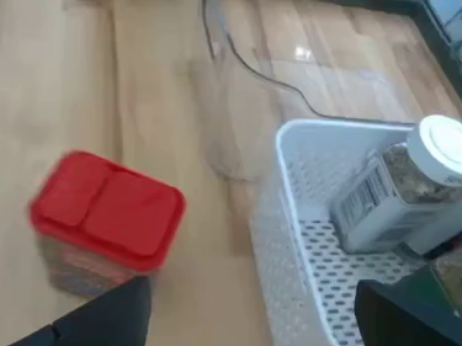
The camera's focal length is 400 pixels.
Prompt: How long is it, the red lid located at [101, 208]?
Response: 63 mm

